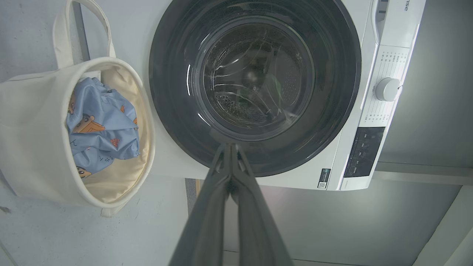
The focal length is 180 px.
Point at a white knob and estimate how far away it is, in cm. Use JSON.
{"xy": [387, 89], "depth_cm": 40.6}
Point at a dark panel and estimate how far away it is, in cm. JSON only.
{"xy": [364, 151], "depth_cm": 49.0}
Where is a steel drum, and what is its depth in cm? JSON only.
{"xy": [237, 105], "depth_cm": 49.9}
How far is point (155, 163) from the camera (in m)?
0.58
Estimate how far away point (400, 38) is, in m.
0.38
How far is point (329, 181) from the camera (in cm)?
52.6
